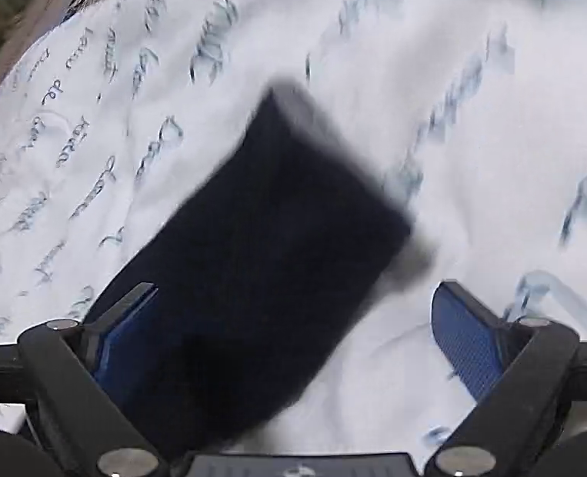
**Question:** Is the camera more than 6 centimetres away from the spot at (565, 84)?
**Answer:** yes

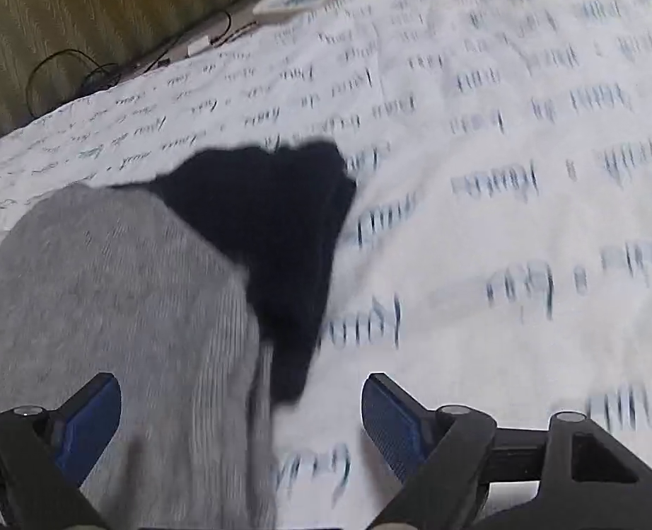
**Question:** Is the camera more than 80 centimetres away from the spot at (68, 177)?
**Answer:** no

